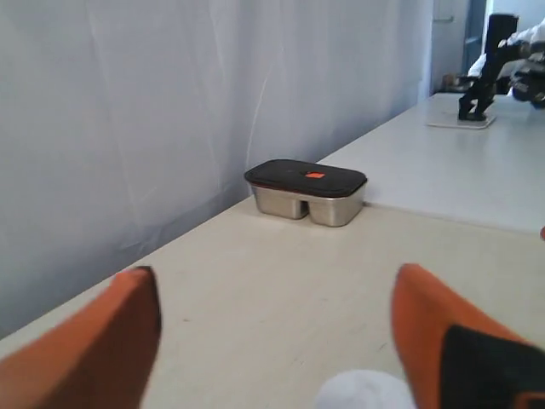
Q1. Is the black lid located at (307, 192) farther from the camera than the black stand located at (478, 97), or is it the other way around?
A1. The black stand

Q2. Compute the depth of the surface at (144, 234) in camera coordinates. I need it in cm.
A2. 76.0cm

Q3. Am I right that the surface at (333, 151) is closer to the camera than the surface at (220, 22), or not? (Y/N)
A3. N

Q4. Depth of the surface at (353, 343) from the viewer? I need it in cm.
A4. 48.7cm

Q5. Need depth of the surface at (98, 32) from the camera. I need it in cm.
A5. 62.6cm

